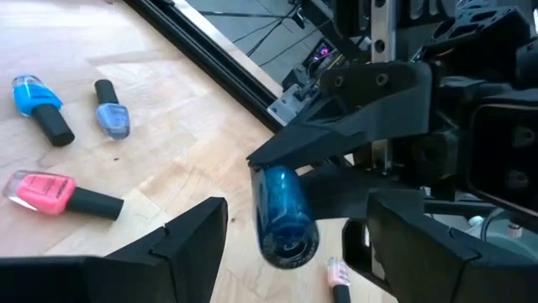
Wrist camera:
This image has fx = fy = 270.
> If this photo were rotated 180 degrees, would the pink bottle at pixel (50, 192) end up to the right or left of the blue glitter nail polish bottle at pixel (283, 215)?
Right
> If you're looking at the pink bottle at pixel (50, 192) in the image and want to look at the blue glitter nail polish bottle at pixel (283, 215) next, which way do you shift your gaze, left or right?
Right
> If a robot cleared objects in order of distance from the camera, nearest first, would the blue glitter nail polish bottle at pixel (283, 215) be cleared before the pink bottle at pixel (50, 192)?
Yes
